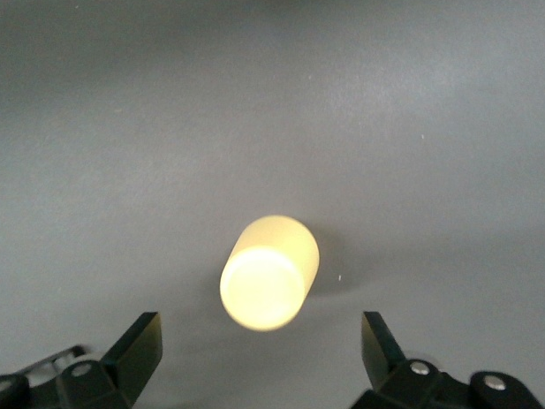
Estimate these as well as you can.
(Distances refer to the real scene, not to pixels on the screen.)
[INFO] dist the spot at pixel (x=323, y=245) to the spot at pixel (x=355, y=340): 3.7 inches
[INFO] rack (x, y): not in the image
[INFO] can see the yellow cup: yes
